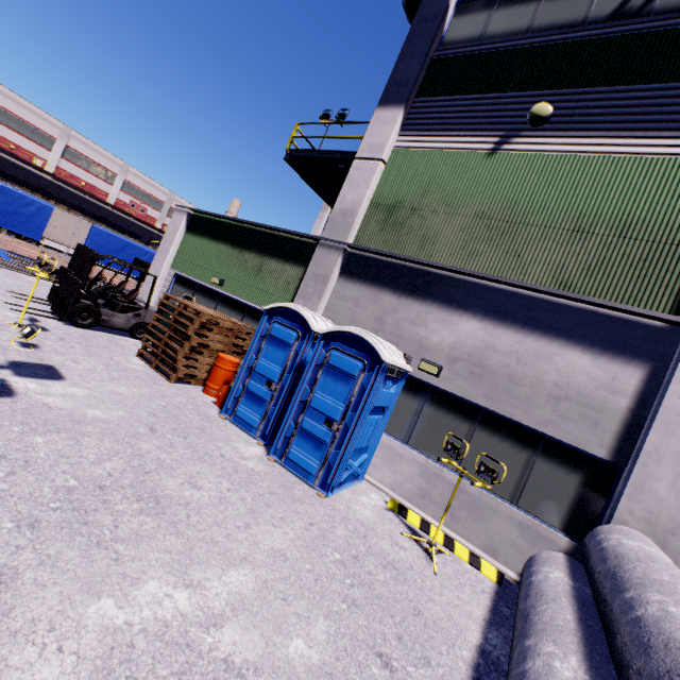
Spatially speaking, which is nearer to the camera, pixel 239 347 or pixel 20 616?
pixel 20 616

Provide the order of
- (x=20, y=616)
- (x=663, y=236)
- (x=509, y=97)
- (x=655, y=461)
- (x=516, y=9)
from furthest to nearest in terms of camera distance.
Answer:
(x=516, y=9), (x=509, y=97), (x=663, y=236), (x=655, y=461), (x=20, y=616)

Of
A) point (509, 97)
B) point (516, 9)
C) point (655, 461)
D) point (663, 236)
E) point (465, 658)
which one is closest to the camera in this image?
point (465, 658)

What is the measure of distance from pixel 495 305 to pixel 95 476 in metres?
7.33

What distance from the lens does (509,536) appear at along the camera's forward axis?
6195mm

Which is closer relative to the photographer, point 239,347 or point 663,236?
point 663,236

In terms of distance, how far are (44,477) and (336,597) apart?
3487mm

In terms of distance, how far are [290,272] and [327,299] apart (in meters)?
1.78

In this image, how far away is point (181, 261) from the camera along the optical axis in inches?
528

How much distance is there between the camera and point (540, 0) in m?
8.24

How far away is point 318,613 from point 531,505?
183 inches

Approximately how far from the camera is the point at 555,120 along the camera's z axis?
7348 mm

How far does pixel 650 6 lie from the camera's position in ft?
22.9

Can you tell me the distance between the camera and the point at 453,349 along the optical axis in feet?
24.3

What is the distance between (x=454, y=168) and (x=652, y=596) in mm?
8359

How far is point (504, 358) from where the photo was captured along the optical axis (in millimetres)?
6859

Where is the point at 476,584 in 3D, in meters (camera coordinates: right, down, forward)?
(2.11, 3.79, 5.26)

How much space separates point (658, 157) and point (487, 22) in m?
5.90

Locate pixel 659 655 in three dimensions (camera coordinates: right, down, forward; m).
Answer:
(2.28, 2.25, 2.43)

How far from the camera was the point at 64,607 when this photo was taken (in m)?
2.56

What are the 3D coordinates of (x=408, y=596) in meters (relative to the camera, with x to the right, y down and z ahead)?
(0.87, 3.26, 4.32)

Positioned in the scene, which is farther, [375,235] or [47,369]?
[375,235]

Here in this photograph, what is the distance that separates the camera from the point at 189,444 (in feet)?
19.1
